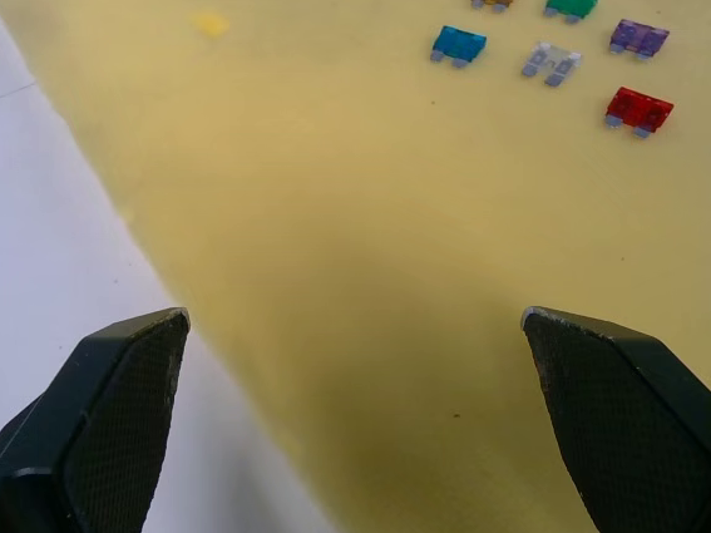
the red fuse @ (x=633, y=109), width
1.1 cm.
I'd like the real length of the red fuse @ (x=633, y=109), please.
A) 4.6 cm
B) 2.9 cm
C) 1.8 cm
C
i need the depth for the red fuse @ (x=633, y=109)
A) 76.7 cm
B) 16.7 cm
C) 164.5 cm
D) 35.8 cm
B
